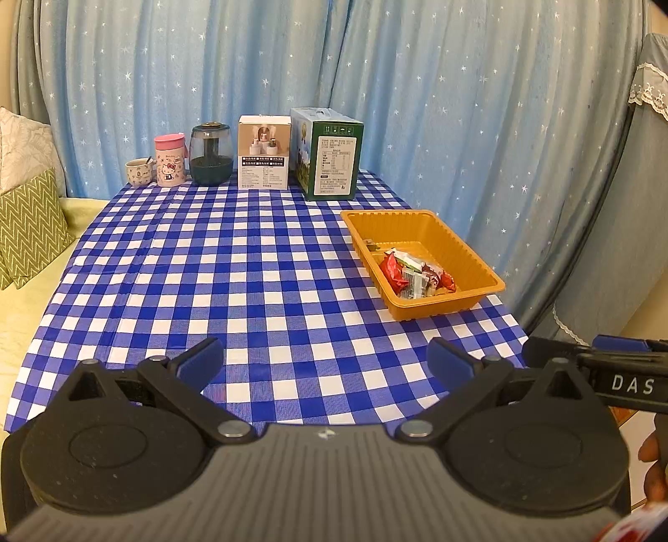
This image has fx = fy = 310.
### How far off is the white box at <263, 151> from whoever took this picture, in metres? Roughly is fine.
0.76 metres

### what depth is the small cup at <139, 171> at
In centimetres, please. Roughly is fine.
75 centimetres

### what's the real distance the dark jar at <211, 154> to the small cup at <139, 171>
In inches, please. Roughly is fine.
9 inches

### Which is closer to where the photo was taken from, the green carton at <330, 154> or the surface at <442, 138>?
The green carton at <330, 154>

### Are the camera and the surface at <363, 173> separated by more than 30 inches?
Yes

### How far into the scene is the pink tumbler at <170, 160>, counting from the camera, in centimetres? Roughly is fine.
75 centimetres

